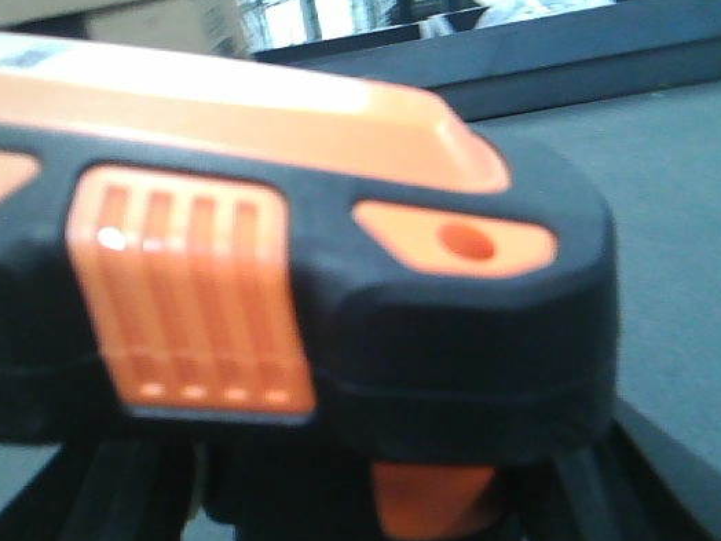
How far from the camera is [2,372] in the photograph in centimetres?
6.2

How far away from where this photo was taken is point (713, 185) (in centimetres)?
45.2

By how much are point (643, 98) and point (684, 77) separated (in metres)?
0.047

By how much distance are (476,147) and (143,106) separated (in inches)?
1.46

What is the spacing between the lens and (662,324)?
32.7cm

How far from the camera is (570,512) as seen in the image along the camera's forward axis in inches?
3.20

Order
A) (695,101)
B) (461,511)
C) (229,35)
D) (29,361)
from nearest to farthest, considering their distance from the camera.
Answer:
(29,361) → (461,511) → (695,101) → (229,35)

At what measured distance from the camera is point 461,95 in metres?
0.658

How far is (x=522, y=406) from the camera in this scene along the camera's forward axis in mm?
65

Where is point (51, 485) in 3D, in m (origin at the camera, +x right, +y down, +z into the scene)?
(-0.037, 0.026, 0.083)

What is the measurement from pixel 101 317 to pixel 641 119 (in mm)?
607

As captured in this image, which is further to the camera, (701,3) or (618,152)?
(701,3)

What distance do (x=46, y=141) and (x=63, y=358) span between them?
0.82 inches

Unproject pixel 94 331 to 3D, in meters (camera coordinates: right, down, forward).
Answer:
(-0.024, 0.006, 0.062)

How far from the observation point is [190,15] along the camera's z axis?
26.61 inches

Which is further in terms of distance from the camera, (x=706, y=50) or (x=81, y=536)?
(x=706, y=50)

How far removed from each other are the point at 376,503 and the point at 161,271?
0.048m

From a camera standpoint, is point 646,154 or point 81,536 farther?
point 646,154

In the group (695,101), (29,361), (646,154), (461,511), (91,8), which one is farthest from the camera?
(91,8)

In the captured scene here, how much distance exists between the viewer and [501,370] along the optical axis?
0.063m

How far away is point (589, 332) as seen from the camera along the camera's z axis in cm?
6.4

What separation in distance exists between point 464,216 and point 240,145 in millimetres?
24

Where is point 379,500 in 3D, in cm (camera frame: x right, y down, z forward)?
(0.2, 3.0, 9.2)
